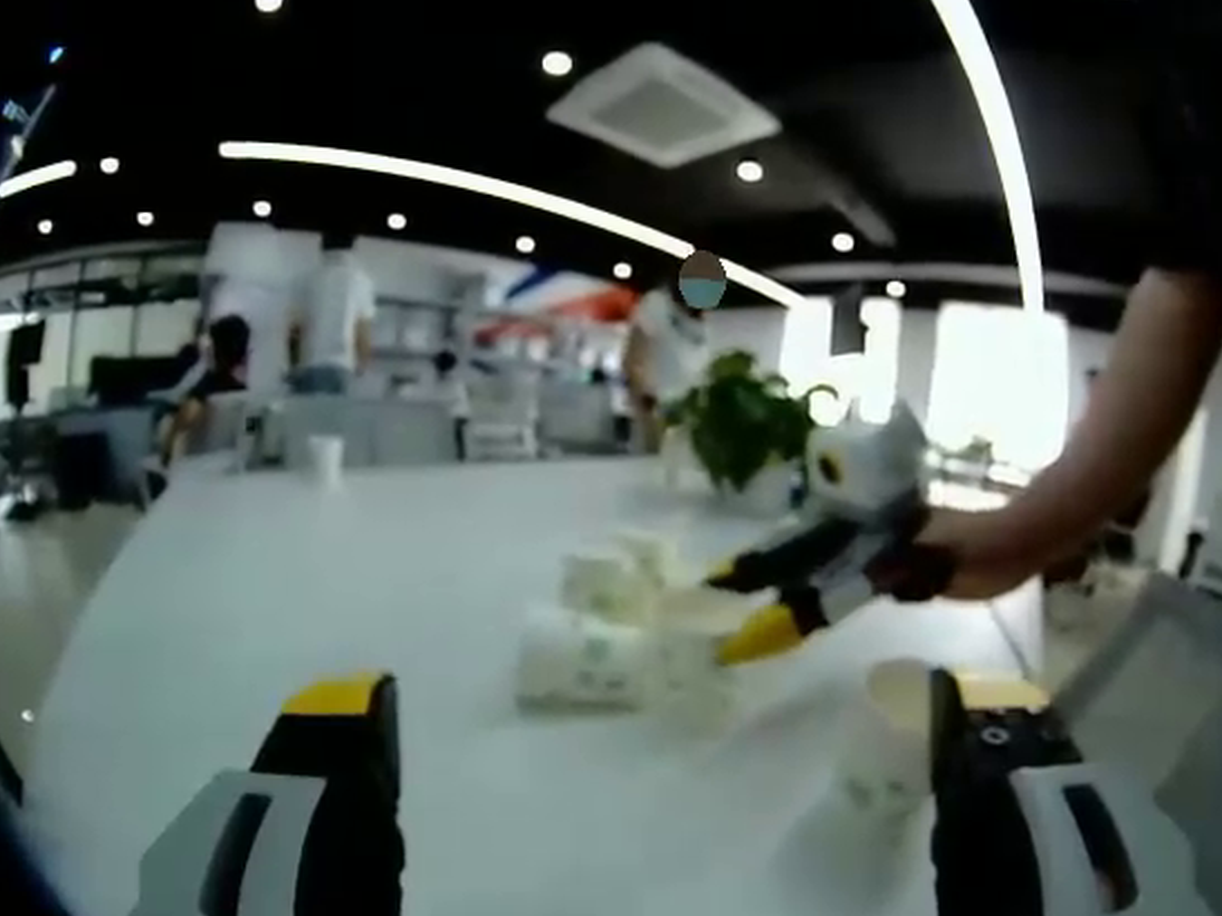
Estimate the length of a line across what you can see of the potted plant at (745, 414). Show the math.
Actual size ≈ 23.4 cm
Opposite edges: (715, 485), (763, 374)
Apparent size = √((763 − 715)² + (485 − 374)²) = 121 px
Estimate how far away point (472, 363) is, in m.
5.119
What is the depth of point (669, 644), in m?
0.274
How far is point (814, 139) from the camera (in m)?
2.536
